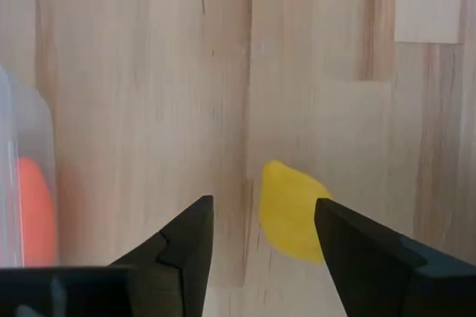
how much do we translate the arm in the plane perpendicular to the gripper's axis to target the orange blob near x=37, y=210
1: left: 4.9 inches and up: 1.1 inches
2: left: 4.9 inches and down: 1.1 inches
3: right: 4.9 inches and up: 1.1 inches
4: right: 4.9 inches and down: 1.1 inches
2
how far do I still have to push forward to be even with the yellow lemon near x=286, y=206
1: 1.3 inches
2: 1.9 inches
2
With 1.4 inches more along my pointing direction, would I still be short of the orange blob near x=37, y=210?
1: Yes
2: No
1
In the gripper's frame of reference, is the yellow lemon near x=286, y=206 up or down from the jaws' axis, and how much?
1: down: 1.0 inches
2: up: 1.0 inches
1
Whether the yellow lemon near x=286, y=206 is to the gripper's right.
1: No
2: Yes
2
